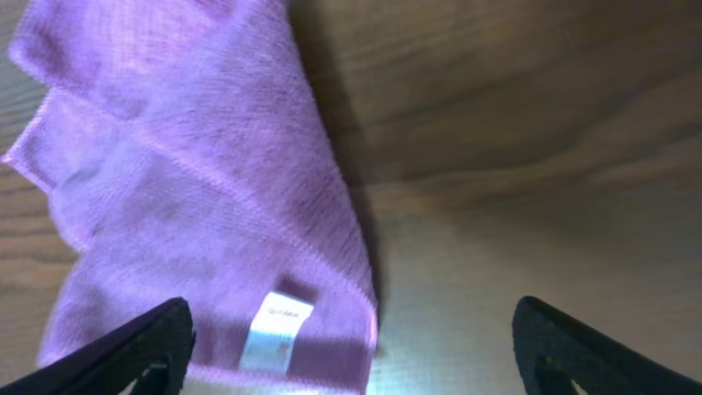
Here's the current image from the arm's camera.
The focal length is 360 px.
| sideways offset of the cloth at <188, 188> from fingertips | 3.1in left |
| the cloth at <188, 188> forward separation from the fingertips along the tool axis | 3.5in |
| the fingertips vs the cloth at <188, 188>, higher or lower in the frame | lower |
